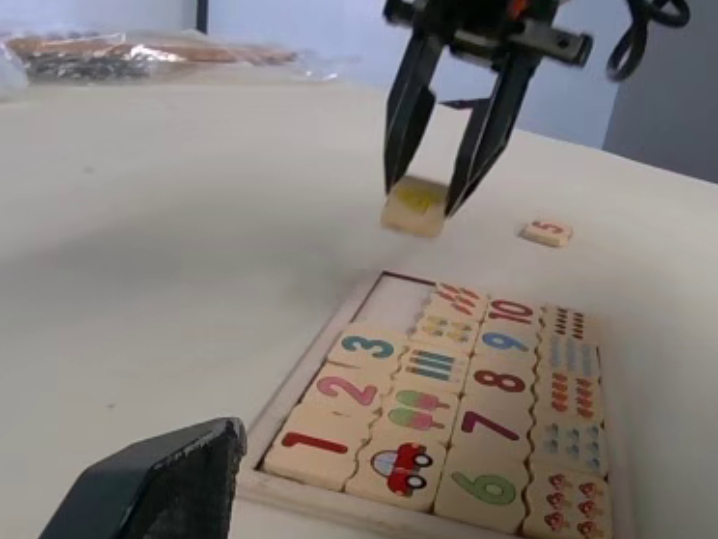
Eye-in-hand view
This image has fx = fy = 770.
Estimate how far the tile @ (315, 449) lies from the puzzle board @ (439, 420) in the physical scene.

52 millimeters.

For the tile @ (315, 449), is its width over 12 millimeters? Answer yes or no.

Yes.

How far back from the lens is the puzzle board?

294 millimeters.

